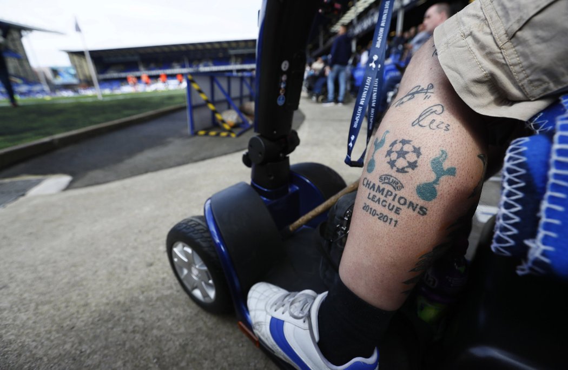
**Width across the black sock @ (349, 325), please. (Unit: millimetres)**
98

**Can the hand, opened 100 mm, get around the plastic bottle @ (442, 284)? Return a boolean.**
True

**Which is the closer of the two, the black sock @ (349, 325) or the plastic bottle @ (442, 284)?**
black sock

